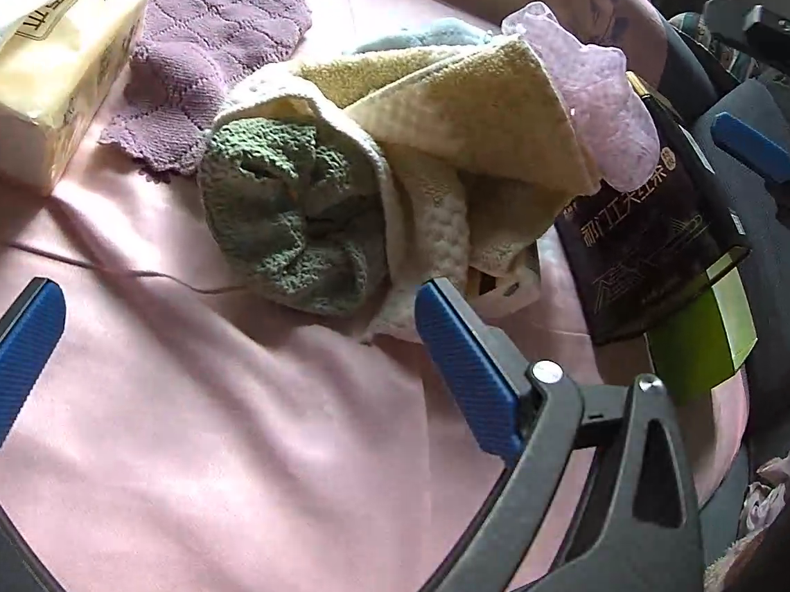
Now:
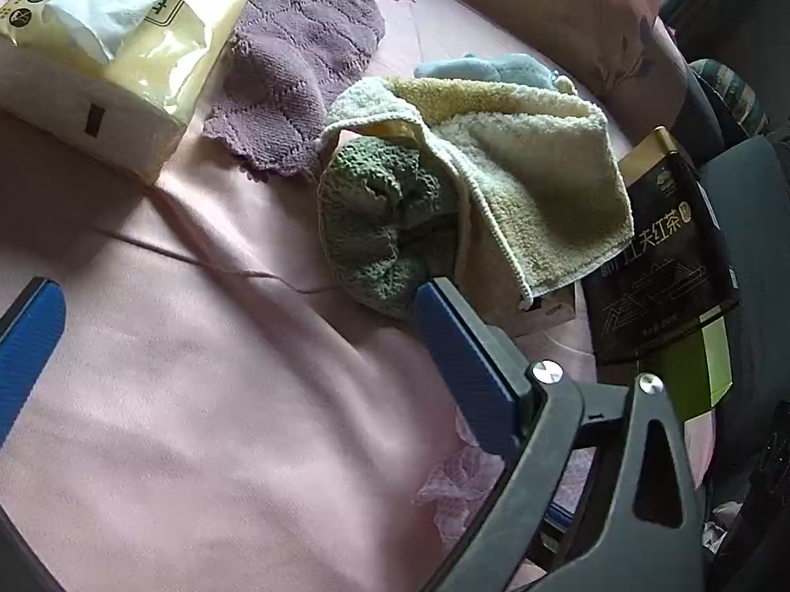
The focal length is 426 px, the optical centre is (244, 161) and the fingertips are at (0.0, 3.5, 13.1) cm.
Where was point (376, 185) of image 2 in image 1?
[254, 166]
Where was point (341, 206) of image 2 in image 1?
[226, 194]
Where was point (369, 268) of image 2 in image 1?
[269, 260]
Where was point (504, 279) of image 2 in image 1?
[443, 261]
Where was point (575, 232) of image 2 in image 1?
[528, 200]
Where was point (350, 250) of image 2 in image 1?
[245, 241]
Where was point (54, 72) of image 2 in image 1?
out of view
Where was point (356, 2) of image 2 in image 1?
out of view
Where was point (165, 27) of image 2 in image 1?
[42, 40]
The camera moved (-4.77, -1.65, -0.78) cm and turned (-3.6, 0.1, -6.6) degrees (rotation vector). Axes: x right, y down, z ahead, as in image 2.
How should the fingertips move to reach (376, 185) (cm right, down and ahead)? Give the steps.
Match in image 1: (254, 166)
Lens distortion: small
With the camera's turn undone = (254, 166) rotated by (3.6, -0.1, 6.6) degrees = (254, 140)
Shift in x = 254 - 376 = -122 px
Pixels from centre = 254 - 244 = 10 px
Depth = (focal length * move right - pixels from centre * move ahead) / shift = (426 * (-4.77) - 10 * (-0.78)) / (-122) = (-2032.02 - (-7.8)) / (-122) = -2024.22 / (-122) = 16.6 cm
Right of the camera ≈ 5.3 cm
Down from the camera ≈ 1.0 cm
From the fingertips = (right, down, depth) - fingertips = (5.3, 1.0, 16.6) - (0.0, 3.5, 13.1) = (5.3, -2.5, 3.5) cm
Would closing now pinch that exact spot? no
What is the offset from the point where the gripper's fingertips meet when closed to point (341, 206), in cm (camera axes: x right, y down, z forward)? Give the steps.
Match in image 1: (226, 194)
Lens distortion: small
With the camera's turn undone = (226, 194) rotated by (3.6, -0.1, 6.6) degrees = (223, 165)
Shift in x = 223 - 341 = -118 px
Pixels from centre = 223 - 244 = -21 px
Depth = (focal length * move right - pixels from centre * move ahead) / shift = (426 * (-4.77) - (-21) * (-0.78)) / (-118) = (-2032.02 - 16.38) / (-118) = -2048.4 / (-118) = 17.4 cm
Right of the camera = (x - centre x) * depth / focal length = (341 - 244) * 17.4 / 426 = 4.0 cm
Down from the camera = (y - centre y) * depth / focal length = (206 - 161) * 17.4 / 426 = 1.8 cm
From the fingertips = (right, down, depth) - fingertips = (4.0, 1.8, 17.4) - (0.0, 3.5, 13.1) = (4.0, -1.7, 4.3) cm
Would closing now pinch that exact spot? no
